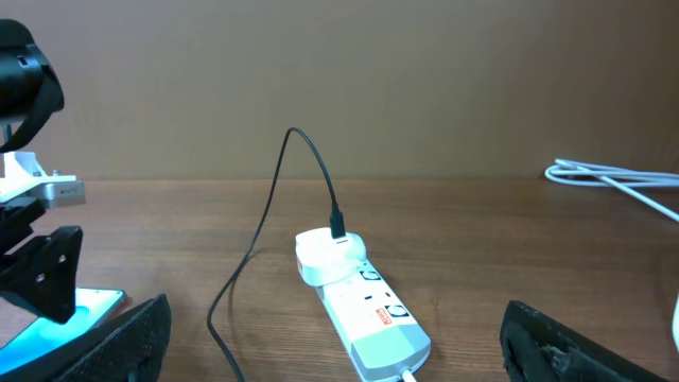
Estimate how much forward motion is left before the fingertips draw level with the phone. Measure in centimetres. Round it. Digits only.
16
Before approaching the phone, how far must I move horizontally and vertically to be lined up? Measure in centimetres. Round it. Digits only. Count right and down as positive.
-28, 19
